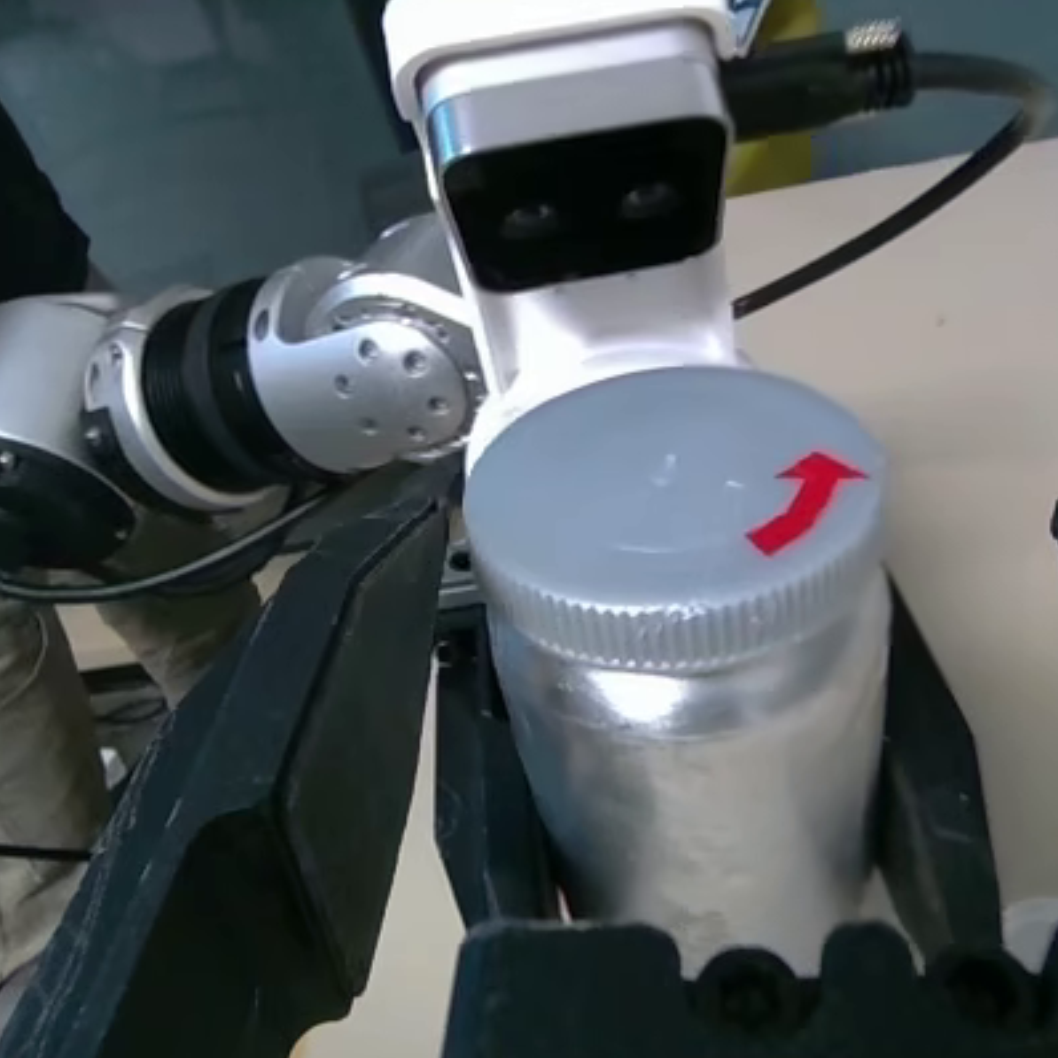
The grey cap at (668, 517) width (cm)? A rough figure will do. It's about 5 centimeters across.
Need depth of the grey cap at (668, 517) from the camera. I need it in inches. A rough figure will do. 5 inches, roughly.
